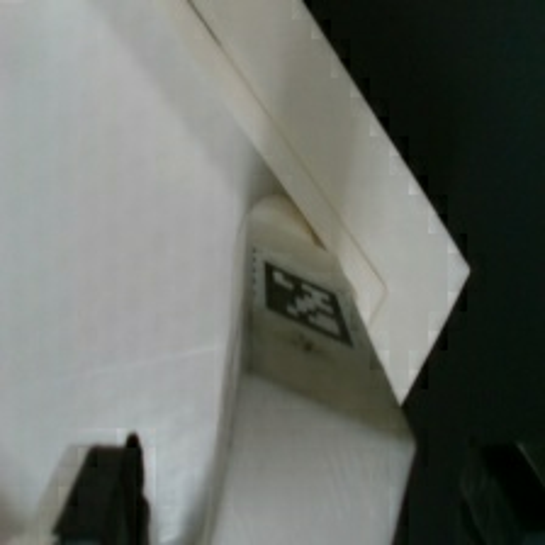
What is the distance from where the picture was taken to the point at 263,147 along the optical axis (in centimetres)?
12.3

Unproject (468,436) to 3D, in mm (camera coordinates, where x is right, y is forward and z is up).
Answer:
(87, 176, -43)

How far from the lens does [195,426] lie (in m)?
0.17

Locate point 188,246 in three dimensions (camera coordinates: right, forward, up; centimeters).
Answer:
(-3.5, 15.4, 0.5)

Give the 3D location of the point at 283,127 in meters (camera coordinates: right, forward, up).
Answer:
(0.002, 0.122, 0.025)

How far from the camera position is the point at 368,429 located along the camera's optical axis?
0.214ft

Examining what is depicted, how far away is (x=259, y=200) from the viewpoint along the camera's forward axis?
5.97 inches

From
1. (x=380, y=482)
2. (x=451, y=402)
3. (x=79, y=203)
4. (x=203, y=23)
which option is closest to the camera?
(x=380, y=482)

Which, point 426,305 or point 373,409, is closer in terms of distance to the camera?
point 373,409

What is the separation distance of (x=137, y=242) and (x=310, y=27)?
83mm

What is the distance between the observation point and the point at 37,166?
5.76 inches

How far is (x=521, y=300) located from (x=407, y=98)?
72 mm

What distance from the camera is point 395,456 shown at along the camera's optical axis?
66 millimetres

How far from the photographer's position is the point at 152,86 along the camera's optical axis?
0.14 metres

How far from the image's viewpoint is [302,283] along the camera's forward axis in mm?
102

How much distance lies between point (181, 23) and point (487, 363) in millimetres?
148

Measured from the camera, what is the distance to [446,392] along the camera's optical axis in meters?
0.17

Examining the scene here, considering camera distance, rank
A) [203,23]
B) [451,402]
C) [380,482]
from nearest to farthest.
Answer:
[380,482] → [203,23] → [451,402]

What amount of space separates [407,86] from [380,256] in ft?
0.15

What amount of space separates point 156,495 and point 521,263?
167 mm

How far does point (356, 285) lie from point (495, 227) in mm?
70

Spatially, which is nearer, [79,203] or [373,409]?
[373,409]
